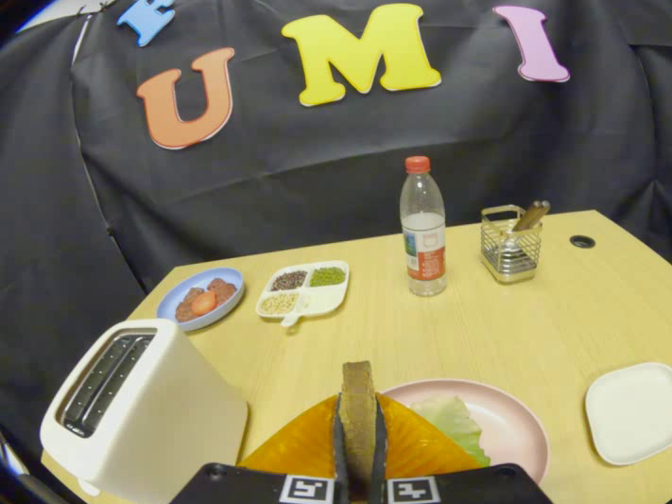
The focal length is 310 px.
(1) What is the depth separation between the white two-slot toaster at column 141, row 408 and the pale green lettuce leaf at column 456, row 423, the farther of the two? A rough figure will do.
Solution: about 6 cm
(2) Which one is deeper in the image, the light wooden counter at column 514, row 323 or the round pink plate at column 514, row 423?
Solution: the light wooden counter
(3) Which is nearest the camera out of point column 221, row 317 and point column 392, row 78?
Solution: point column 221, row 317
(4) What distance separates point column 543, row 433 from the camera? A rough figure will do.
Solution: about 17 cm
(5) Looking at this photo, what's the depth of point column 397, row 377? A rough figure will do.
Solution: about 33 cm
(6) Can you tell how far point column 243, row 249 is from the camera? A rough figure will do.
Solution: about 87 cm
